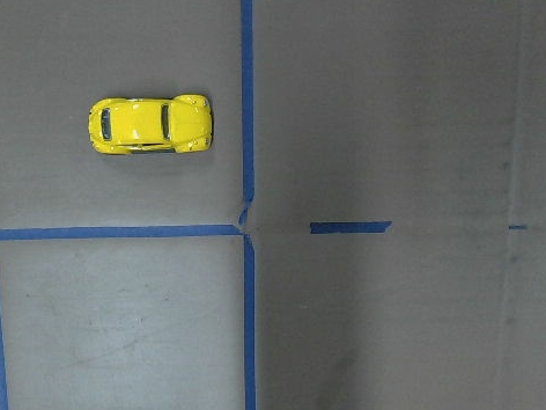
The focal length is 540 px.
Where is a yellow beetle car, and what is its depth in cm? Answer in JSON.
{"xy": [126, 126], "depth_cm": 44.3}
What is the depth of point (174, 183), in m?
0.489
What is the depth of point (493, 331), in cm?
50.9
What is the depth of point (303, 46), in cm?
46.8
